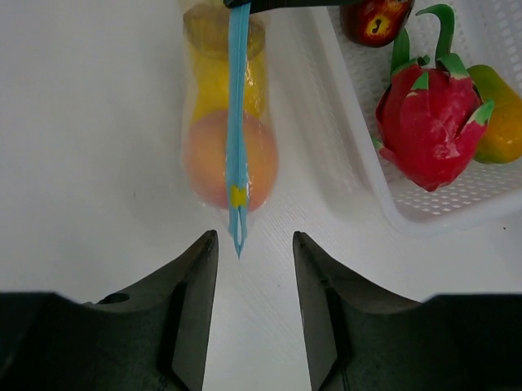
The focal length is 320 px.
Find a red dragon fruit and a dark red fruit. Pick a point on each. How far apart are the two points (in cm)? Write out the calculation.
Red dragon fruit: pixel (428, 122), depth: about 28.2 cm
Dark red fruit: pixel (375, 16), depth: about 30.7 cm
Gap in the image plane: about 11.6 cm
Depth gap = 30.7 - 28.2 = 2.5 cm
Total distance = sqrt(gap in the image plane^2 + depth gap^2) = sqrt(11.6^2 + 2.5^2) = 11.9 cm
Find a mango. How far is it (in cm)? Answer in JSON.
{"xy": [506, 114], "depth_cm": 31.4}
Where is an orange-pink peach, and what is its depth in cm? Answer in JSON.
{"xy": [259, 163], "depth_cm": 22.5}
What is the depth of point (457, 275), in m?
0.377
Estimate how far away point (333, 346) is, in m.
0.072
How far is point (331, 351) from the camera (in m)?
0.074
